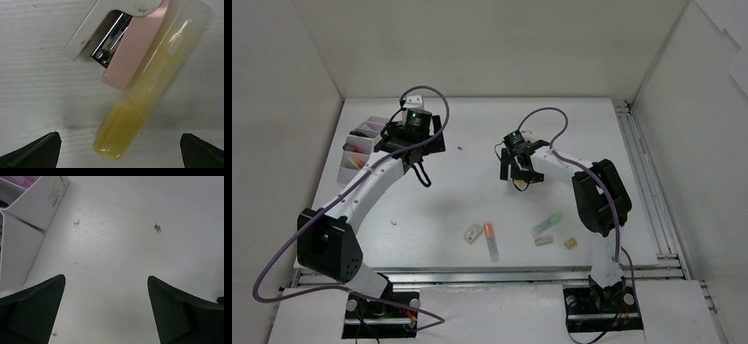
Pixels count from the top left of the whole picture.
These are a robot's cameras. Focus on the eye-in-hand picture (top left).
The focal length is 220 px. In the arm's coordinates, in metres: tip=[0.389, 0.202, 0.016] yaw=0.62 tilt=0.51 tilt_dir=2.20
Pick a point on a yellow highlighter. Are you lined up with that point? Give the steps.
Yellow highlighter: pixel (146, 89)
Spot straight below the gripper: (118, 137)
Gap right in the image ≈ 0.017 m
Gap up in the image ≈ 0.034 m
Image right, in the arm's axes = (cos(yaw), sin(yaw)) = (cos(0.62), sin(0.62)) = (0.814, 0.581)
Image up, in the arm's axes = (-sin(yaw), cos(yaw)) = (-0.581, 0.814)
Move = gap right × image right + gap up × image up = 0.017 × (0.814, 0.581) + 0.034 × (-0.581, 0.814) = (-0.006, 0.038) m
Goal = tip + move = (0.389, 0.202) + (-0.006, 0.038) = (0.383, 0.240) m
Length of the move = √((-0.006)² + 0.038²) = 0.038 m
Lined up (within 0.02 m)? 0.038 ≥ 0.02, so no
